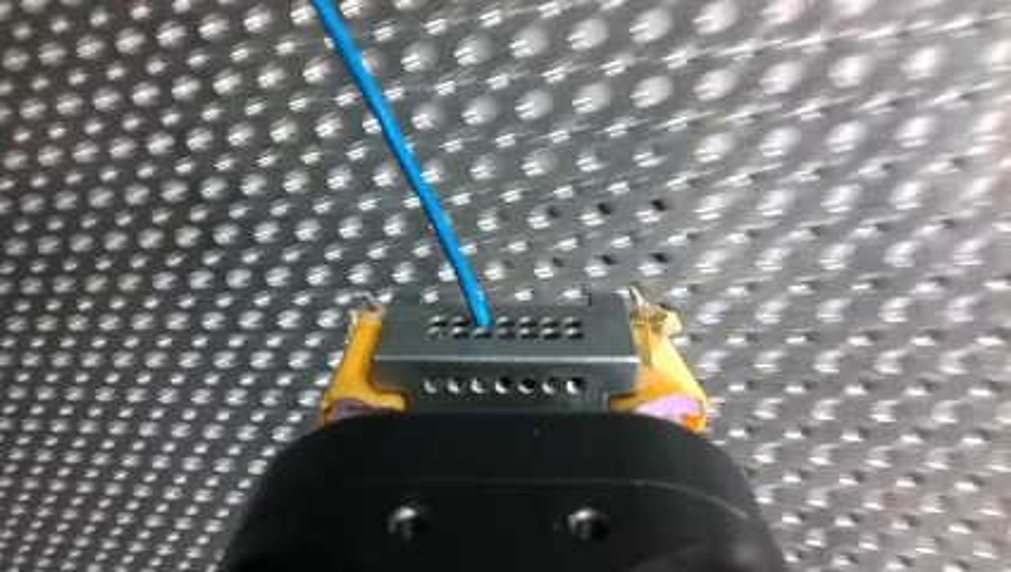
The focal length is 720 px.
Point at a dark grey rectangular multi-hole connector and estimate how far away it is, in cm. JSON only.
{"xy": [551, 361], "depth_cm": 11.2}
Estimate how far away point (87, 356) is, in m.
0.361
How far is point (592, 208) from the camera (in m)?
0.260
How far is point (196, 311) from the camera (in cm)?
33.0
